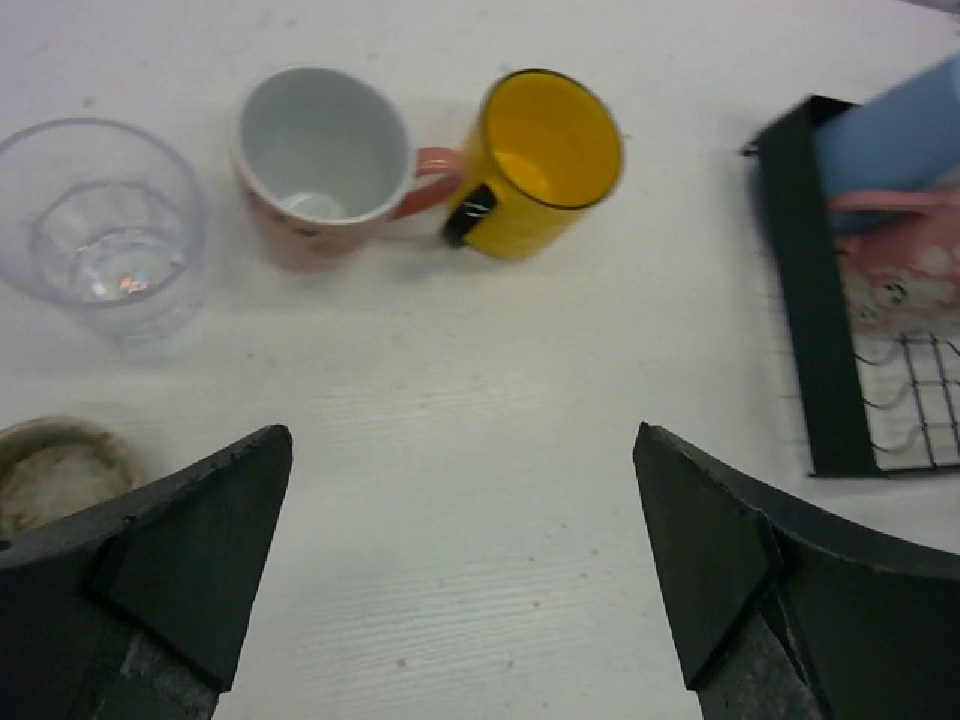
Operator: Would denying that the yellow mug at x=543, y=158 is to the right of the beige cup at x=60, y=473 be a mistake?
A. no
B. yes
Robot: B.
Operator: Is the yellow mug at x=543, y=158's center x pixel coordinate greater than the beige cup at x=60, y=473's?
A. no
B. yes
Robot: B.
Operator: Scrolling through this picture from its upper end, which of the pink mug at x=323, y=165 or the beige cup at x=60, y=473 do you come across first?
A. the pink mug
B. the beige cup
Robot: A.
